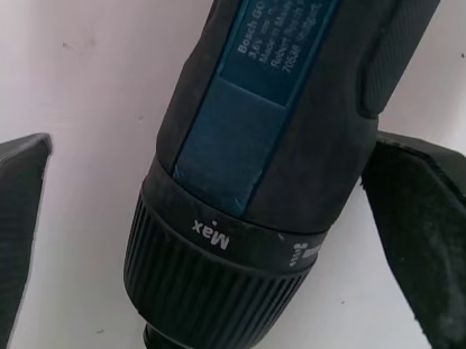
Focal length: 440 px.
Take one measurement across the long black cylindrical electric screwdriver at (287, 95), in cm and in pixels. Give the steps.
Real size ≈ 3.5 cm
Endpoints: (193, 51), (375, 137)
Apparent size = √((375 − 193)² + (137 − 51)²) = 201 px
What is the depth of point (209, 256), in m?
0.082
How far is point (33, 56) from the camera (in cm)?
12.0
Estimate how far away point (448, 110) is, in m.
0.094
